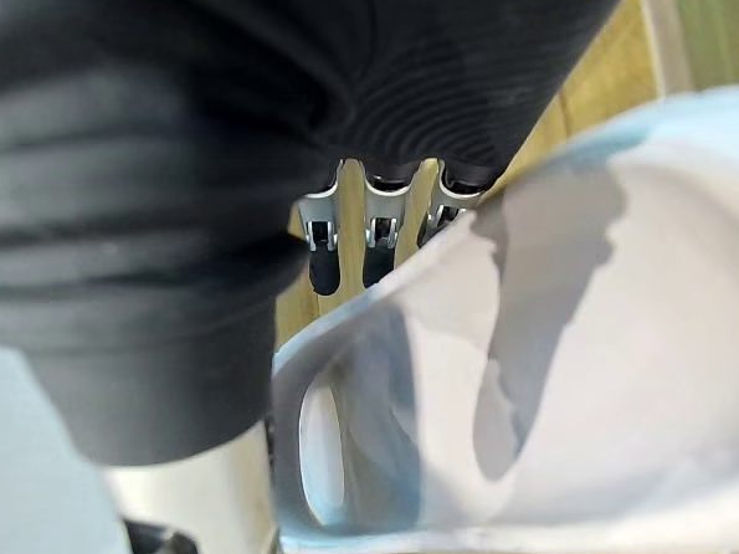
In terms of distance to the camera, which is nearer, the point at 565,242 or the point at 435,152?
the point at 435,152

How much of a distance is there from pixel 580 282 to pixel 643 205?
30mm

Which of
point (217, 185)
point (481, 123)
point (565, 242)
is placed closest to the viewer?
point (217, 185)

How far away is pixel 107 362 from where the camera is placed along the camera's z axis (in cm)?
4.6

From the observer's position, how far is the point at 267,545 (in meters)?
0.068

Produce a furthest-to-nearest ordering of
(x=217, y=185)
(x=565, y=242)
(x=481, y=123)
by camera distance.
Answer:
1. (x=565, y=242)
2. (x=481, y=123)
3. (x=217, y=185)

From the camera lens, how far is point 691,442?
8.3 cm

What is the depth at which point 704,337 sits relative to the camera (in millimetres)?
90

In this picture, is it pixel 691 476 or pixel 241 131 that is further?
pixel 691 476

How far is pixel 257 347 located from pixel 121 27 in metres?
0.042

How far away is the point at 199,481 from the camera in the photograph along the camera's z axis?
56 mm

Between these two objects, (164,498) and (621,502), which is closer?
(164,498)

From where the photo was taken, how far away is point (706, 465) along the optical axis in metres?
0.079

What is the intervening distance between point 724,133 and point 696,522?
0.088 meters

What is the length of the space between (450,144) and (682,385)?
0.078m

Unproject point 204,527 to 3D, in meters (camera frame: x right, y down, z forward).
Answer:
(-0.027, 0.041, 0.058)

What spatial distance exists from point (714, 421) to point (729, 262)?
0.120 ft

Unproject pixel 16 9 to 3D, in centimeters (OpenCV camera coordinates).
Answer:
(-3.0, -2.3, 3.1)

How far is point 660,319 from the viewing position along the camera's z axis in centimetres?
9.6

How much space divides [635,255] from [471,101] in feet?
0.216

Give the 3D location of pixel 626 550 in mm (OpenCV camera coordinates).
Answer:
(60, 64, 85)

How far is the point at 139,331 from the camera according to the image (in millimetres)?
44

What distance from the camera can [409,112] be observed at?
0.233 feet
